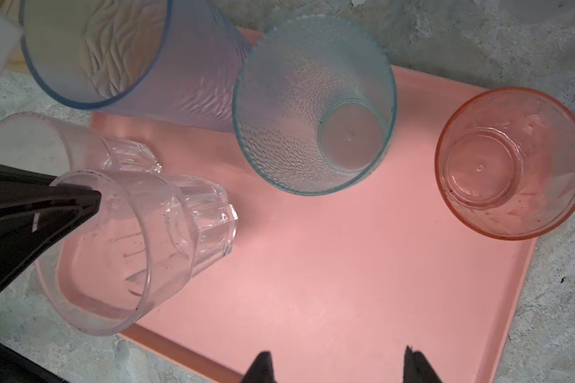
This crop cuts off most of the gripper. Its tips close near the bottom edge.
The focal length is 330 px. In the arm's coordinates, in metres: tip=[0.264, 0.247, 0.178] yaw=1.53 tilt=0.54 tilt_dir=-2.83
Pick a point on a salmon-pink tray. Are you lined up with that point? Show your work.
Salmon-pink tray: pixel (355, 273)
Spot straight below the gripper: (377, 259)
Gap right in the image: about -0.018 m
Gap up in the image: about -0.011 m
Image right, in the arm's axes = (cos(yaw), sin(yaw)) = (cos(1.53), sin(1.53)) = (0.041, 0.999)
Image up, in the arm's axes = (-sin(yaw), cos(yaw)) = (-0.999, 0.041)
Move = gap right * image right + gap up * image up = -0.018 * (0.041, 0.999) + (-0.011) * (-0.999, 0.041) = (0.010, -0.018) m
Goal = tip + move = (0.264, 0.247) + (0.010, -0.018) = (0.274, 0.229) m
Length of the move = sqrt(0.010^2 + (-0.018)^2) = 0.021 m
Lined up (within 0.02 m)? 0.021 >= 0.02, so no
